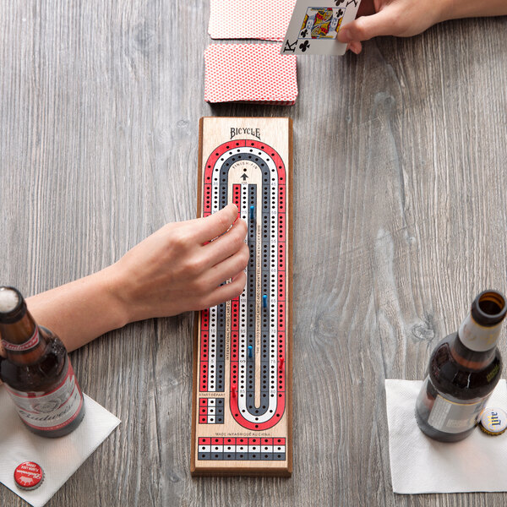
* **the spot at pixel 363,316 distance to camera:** 86.1 centimetres
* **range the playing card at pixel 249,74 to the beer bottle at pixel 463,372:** 36.5 centimetres
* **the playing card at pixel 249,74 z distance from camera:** 92.6 centimetres
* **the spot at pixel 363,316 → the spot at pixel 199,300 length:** 15.1 centimetres
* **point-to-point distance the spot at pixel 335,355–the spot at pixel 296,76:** 27.9 centimetres
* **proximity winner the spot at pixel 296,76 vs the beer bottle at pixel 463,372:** the beer bottle at pixel 463,372
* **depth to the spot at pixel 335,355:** 85.0 centimetres
